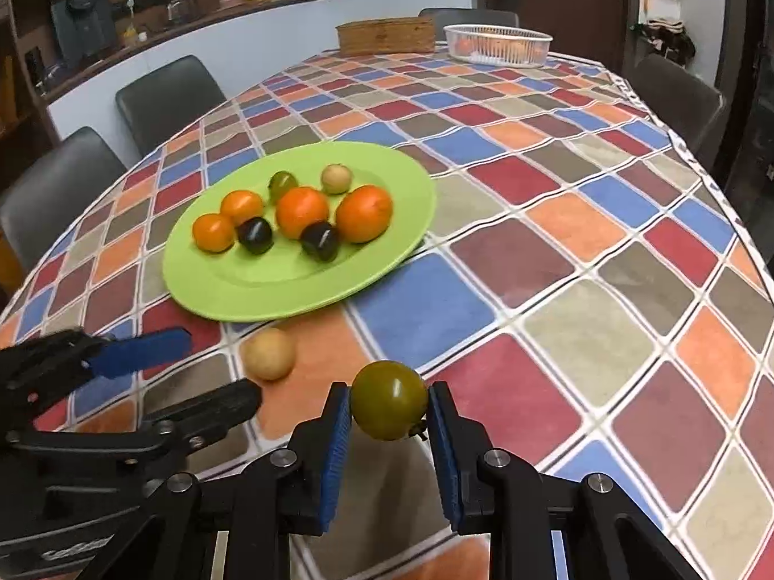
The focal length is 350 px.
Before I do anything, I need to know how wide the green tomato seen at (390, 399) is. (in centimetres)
2.7 centimetres
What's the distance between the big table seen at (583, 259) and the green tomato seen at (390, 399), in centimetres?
18.2 centimetres
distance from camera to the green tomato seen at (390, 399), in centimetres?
11.0 centimetres
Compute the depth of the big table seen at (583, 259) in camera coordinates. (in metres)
0.217 metres
